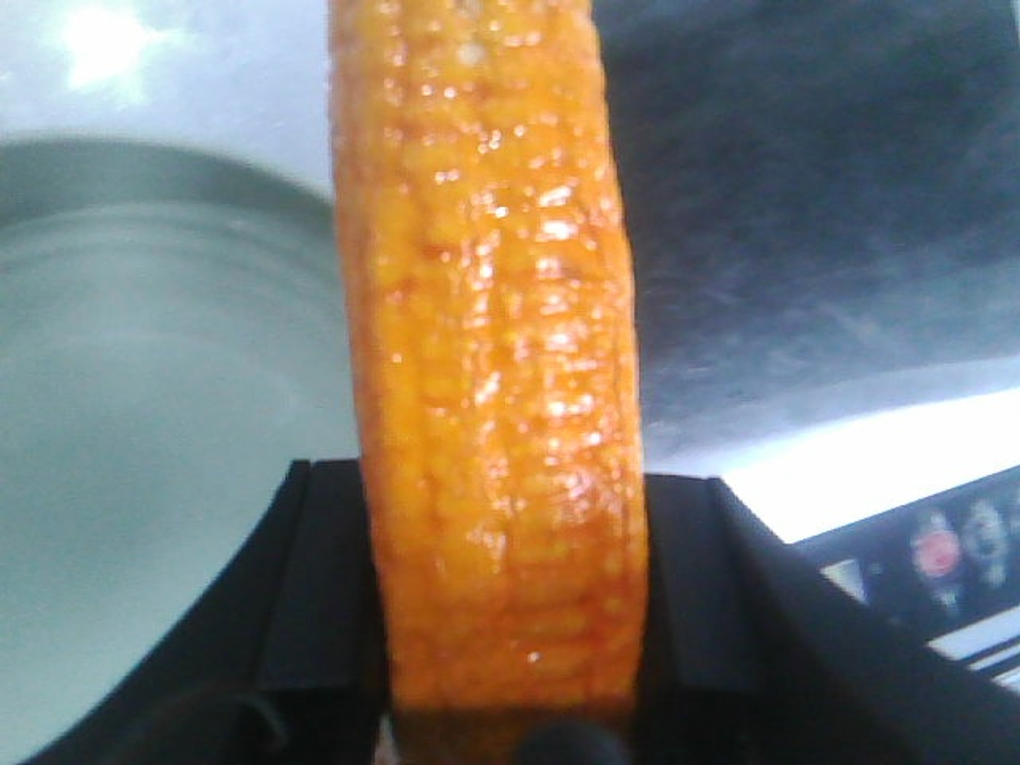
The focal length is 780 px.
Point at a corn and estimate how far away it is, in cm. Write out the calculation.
Pixel: (486, 258)
Edges: (356, 387), (635, 359)
Apparent size = √((635 - 356)² + (387 - 359)²) = 280 px
True size ≈ 3.2 cm
Depth = focal length × true size / apparent size = 780 × 3.2 / 280 = 8.9 cm
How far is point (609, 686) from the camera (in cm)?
8.6
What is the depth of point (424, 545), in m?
0.082
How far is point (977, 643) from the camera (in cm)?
20.4
